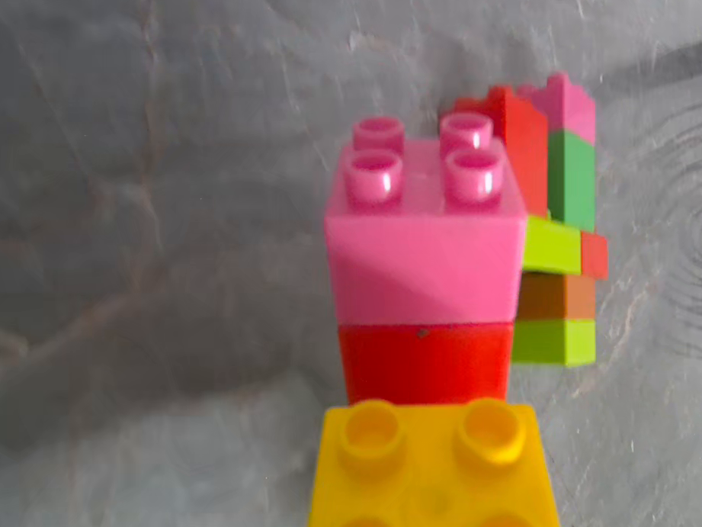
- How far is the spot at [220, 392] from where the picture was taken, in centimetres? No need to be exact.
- 14 centimetres
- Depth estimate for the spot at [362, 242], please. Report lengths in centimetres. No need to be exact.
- 9 centimetres
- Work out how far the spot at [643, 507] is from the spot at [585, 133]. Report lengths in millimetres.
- 286 millimetres
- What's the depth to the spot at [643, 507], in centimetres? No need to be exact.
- 35 centimetres
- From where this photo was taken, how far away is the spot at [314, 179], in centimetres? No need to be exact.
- 17 centimetres
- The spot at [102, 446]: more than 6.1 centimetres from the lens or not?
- yes
